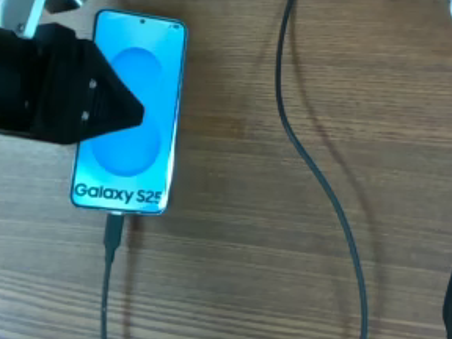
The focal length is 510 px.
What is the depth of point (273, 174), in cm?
36.8
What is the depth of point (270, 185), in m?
0.367
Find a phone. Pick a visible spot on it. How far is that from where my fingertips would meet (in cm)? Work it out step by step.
Where the fingertips would meet: at (199, 283), depth: about 9.5 cm
Phone: at (123, 167), depth: about 35.8 cm
Forward = object depth - fingertip depth = 35.8 - 9.5 = 26.3 cm
Right of the fingertips: about -5.4 cm
Down from the fingertips: about 1.5 cm
Straight-line distance = sqrt(forward^2 + right^2 + down^2) = sqrt(26.3^2 + (-5.4)^2 + 1.5^2) = 26.9 cm
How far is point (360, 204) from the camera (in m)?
0.353
